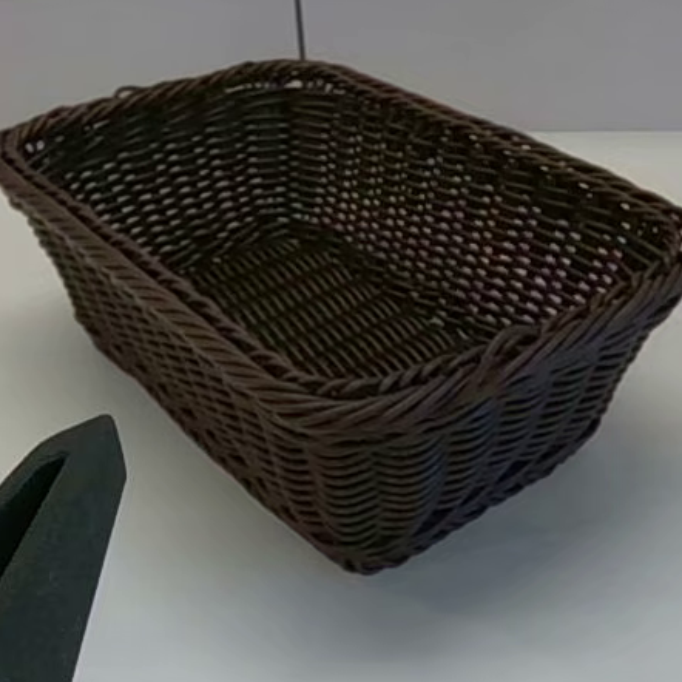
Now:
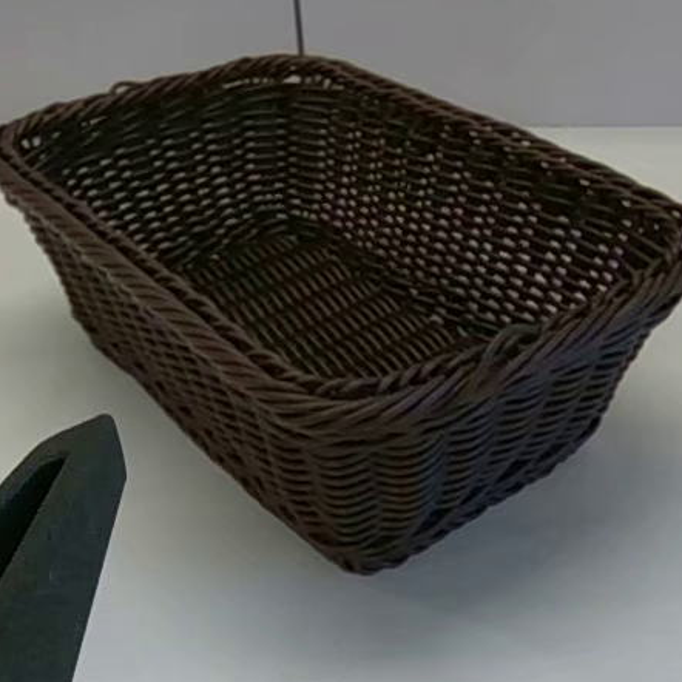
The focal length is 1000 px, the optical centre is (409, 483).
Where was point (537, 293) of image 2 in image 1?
[537, 296]
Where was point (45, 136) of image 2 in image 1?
[49, 140]
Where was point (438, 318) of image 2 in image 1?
[439, 320]
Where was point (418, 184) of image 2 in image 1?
[419, 187]
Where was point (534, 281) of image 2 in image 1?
[534, 284]
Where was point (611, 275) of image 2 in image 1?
[610, 277]
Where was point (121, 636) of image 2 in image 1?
[124, 635]
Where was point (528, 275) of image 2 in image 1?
[528, 278]
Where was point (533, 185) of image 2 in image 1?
[532, 189]
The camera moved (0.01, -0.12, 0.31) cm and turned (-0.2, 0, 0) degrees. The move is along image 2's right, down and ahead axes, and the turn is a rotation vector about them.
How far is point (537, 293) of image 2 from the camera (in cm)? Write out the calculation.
Same point in image 1: (537, 296)
Lens distortion: small
Corrected for the turn = (537, 296) rotated by (0.2, 0, 0) degrees = (537, 292)
Shift in y = 292 - 293 = -1 px, too small to triangulate
Depth ≈ 44.7 cm
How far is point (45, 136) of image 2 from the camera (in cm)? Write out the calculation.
Same point in image 1: (49, 140)
Lens distortion: small
Corrected for the turn = (49, 140) rotated by (0.2, 0, 0) degrees = (49, 136)
Shift in x = 49 - 45 = 4 px, too small to triangulate
Depth ≈ 47.4 cm
